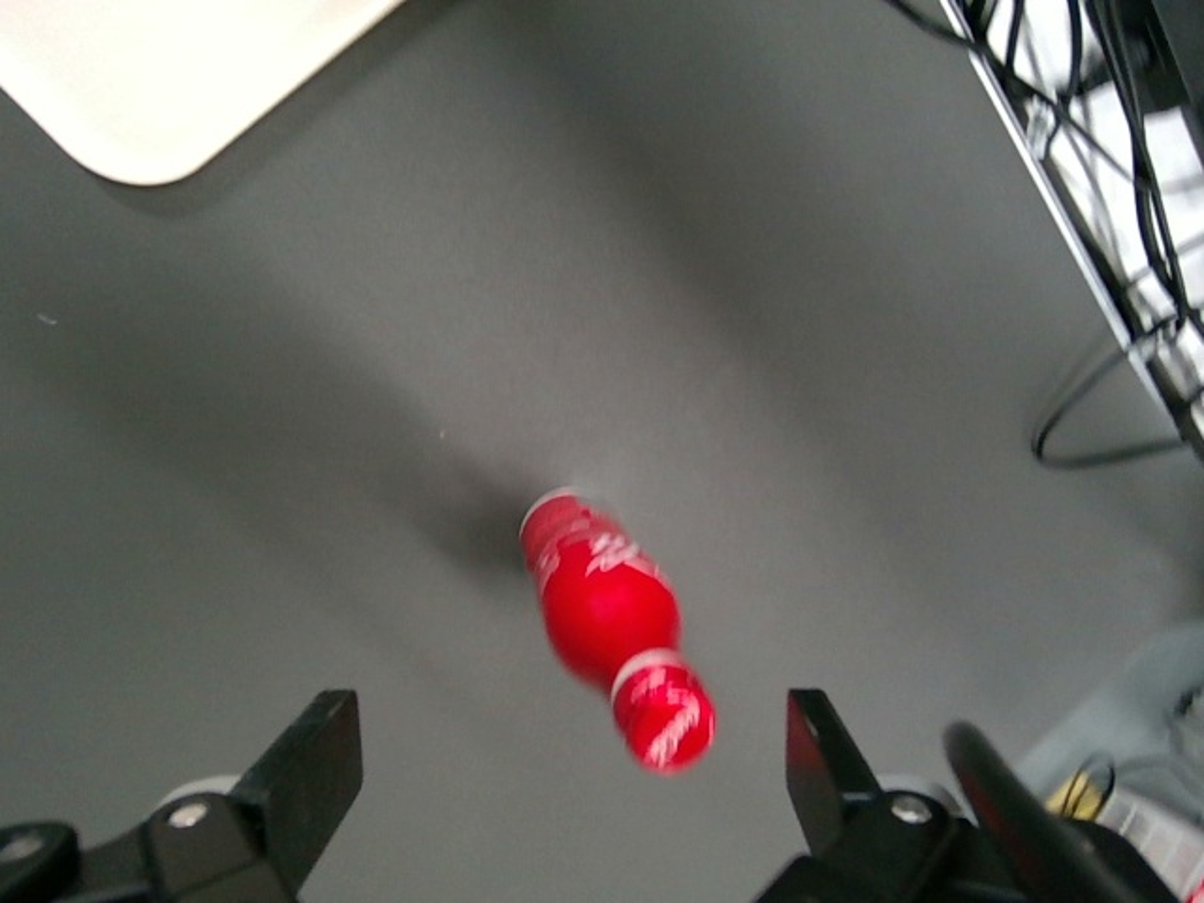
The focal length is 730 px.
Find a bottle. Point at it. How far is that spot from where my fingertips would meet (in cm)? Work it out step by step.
Where the fingertips would meet: at (565, 701), depth ~ 15.5 cm
Bottle: at (612, 619), depth ~ 22.2 cm
Ahead = object depth - fingertip depth = 22.2 - 15.5 = 6.7 cm
Right of the fingertips ~ 1.0 cm
Down from the fingertips ~ -0.2 cm
Distance = sqrt(ahead**2 + right**2 + down**2) = sqrt(6.7**2 + 1.0**2 + (-0.2)**2) = 6.8 cm
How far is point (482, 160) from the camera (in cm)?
33.4
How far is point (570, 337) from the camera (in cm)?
36.0
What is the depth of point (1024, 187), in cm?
41.3
